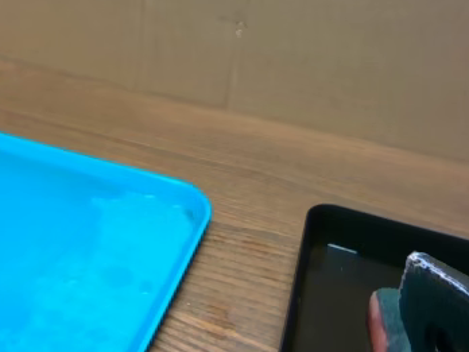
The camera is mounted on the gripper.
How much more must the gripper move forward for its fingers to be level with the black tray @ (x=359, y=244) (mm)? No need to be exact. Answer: The remaining forward travel before the fingers are even with the black tray @ (x=359, y=244) is 224mm.
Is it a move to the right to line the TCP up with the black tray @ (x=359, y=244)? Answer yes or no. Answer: yes
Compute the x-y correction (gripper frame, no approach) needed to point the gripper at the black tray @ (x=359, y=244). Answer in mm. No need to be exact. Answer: The alignment correction needed for the black tray @ (x=359, y=244) in the gripper frame is 145mm to the right and 185mm down.
